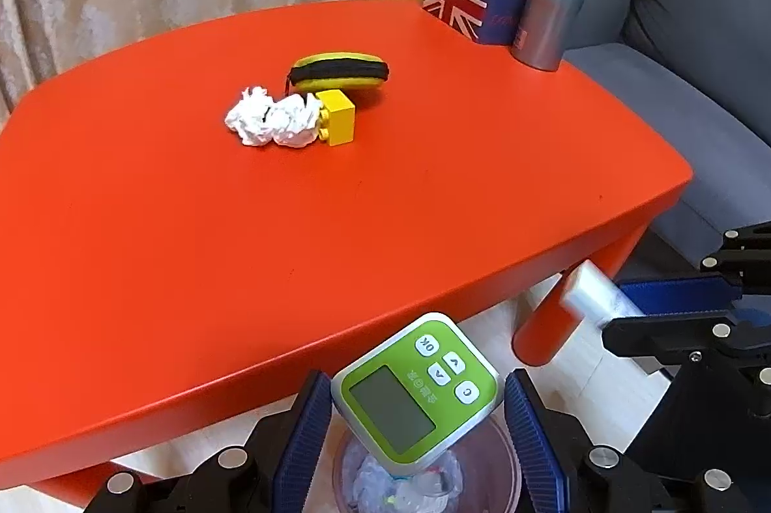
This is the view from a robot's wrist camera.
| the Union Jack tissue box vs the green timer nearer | the green timer |
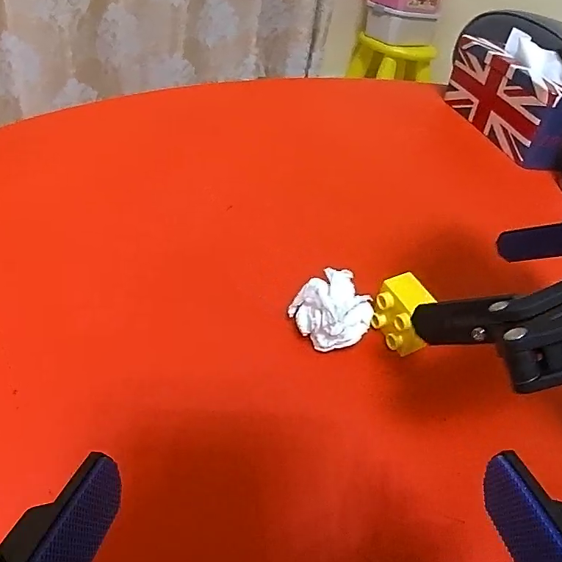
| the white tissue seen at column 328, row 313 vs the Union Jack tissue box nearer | the white tissue |
